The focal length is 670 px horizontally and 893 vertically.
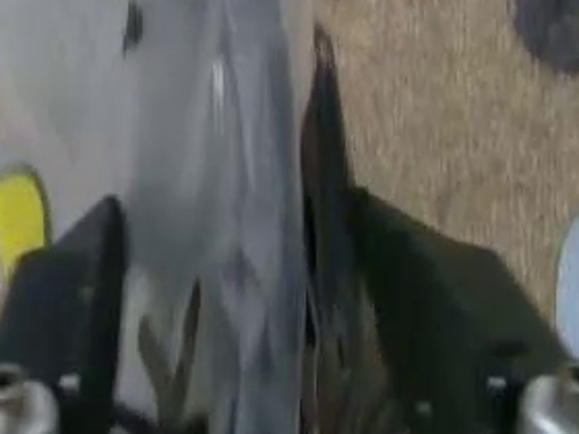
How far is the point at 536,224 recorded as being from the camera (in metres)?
0.335

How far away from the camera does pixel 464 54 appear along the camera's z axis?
0.349 metres

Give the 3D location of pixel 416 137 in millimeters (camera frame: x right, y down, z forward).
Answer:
(61, -29, 349)

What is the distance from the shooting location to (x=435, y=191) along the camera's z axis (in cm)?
34.5

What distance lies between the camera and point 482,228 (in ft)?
1.114

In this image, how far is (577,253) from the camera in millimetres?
330

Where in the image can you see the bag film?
(197, 151)

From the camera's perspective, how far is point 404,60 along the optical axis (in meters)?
0.353

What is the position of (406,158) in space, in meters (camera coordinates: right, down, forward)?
(0.056, -0.021, 0.349)

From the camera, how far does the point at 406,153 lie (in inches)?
13.74

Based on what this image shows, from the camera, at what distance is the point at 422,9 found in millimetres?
354
